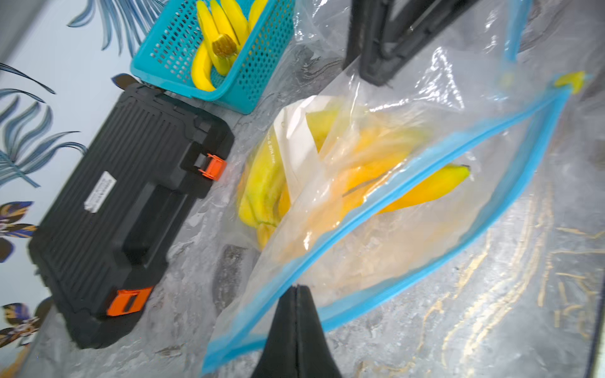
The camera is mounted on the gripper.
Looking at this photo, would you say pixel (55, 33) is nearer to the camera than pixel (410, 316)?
no

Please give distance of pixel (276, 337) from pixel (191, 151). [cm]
31.5 cm

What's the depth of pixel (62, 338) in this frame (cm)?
40.1 cm

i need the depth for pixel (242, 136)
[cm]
39.3 cm

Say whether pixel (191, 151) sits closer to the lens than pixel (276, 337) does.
no

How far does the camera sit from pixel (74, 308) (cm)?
30.3 cm

